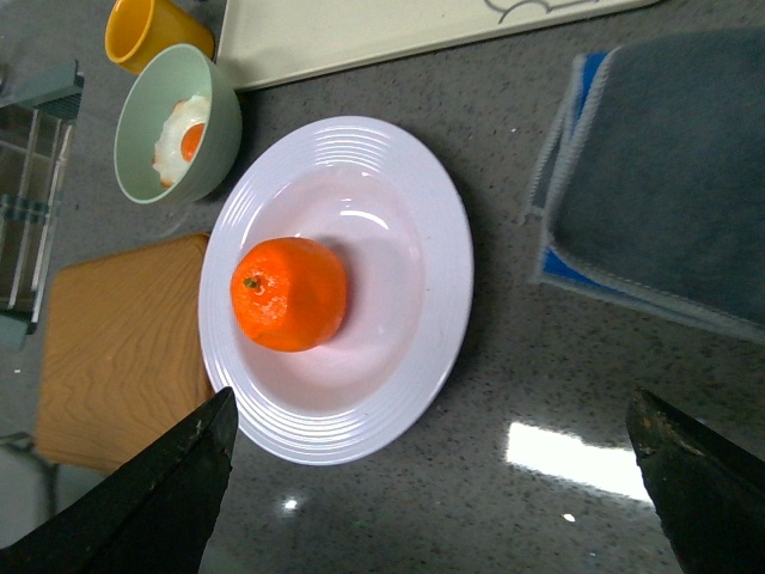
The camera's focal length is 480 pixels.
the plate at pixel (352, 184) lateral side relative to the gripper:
Left
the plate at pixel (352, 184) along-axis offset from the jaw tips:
238 millimetres
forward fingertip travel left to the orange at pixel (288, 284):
170 millimetres
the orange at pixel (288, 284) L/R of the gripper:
Left
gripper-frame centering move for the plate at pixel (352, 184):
30 millimetres left; 28 millimetres down
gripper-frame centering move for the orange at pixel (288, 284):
64 millimetres left; 67 millimetres down
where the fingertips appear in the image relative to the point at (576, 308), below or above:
Below
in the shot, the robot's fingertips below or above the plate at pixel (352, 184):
Below
